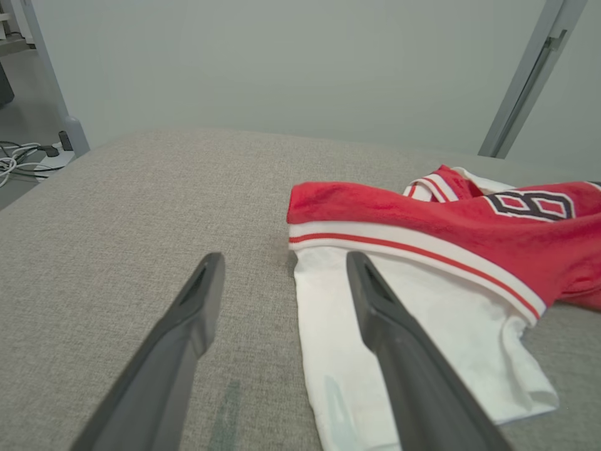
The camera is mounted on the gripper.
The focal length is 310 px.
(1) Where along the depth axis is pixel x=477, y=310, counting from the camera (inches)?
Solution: 7.2
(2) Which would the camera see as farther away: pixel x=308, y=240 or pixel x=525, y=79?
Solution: pixel x=525, y=79
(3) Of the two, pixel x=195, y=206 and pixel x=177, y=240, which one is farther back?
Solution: pixel x=195, y=206
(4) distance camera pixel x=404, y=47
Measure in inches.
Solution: 22.7
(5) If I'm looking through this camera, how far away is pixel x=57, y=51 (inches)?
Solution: 24.3
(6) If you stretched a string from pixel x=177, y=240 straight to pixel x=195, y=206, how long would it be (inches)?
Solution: 1.7
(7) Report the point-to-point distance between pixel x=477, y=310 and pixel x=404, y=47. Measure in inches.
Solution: 21.7
